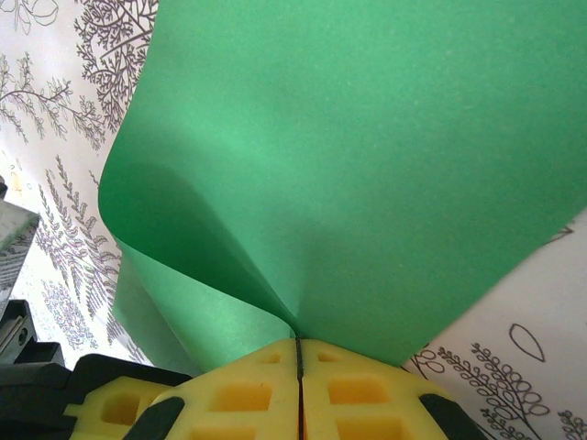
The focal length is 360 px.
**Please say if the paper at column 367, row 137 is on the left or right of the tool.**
right

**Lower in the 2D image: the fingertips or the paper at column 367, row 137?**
the fingertips

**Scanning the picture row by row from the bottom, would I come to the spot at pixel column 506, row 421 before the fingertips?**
yes

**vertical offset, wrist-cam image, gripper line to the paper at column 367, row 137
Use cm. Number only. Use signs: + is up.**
5.8

